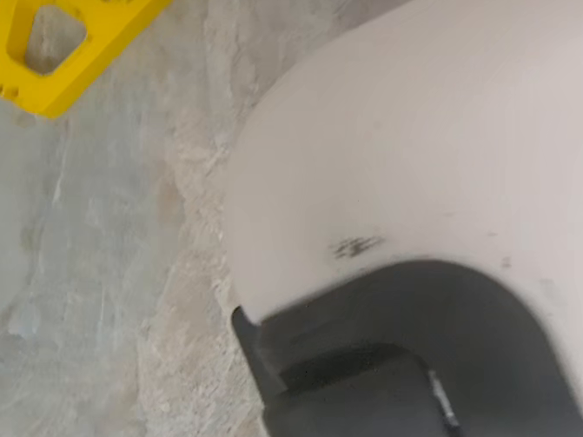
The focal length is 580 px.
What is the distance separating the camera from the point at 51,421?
36.3 cm

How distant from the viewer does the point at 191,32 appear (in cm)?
35.2

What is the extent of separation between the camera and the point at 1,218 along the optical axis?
14.55 inches

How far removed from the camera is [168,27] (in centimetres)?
35.5

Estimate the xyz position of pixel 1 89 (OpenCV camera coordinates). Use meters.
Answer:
(-0.138, -0.062, 0.356)

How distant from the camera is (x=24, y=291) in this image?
0.366 meters

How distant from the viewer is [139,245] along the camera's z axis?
356 millimetres

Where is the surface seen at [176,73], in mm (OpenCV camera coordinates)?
(-57, -74, 353)

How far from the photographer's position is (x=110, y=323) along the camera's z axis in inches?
14.09

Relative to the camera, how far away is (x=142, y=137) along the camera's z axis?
0.357m

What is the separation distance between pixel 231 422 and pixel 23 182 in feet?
0.536

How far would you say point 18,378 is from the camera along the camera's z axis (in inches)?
14.42

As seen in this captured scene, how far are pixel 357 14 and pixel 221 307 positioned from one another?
171 millimetres

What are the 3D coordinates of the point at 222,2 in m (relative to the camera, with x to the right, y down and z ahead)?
(-0.033, -0.111, 0.349)
